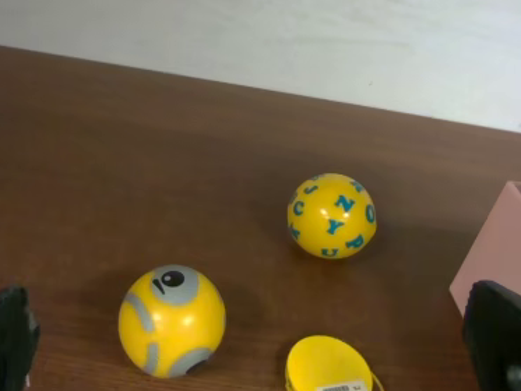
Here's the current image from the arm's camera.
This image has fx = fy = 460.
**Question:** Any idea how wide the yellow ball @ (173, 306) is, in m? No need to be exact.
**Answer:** 0.05

